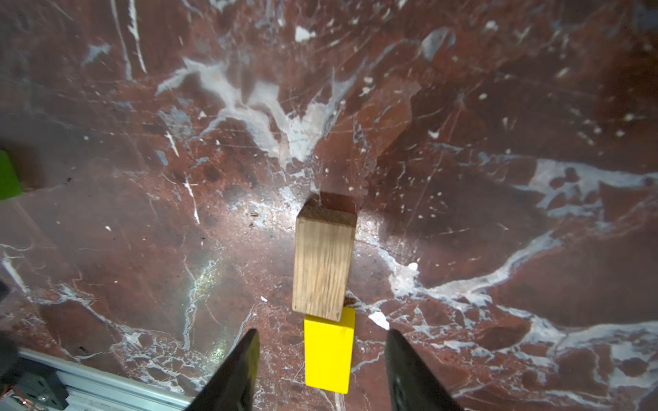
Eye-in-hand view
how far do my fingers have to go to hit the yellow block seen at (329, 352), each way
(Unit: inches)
0.2 right, 2.1 down, 1.2 forward
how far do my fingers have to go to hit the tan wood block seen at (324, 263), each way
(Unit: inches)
0.0 right, 0.4 up, 1.3 forward
